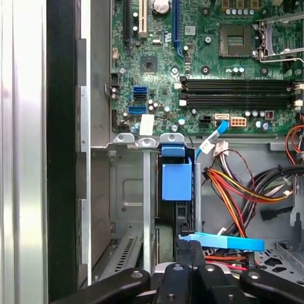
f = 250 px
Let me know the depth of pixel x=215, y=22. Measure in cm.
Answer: 31.2 cm
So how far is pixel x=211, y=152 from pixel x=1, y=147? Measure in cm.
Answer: 28.3 cm
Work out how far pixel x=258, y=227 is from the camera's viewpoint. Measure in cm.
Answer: 32.3 cm
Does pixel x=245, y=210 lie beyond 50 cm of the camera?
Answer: no
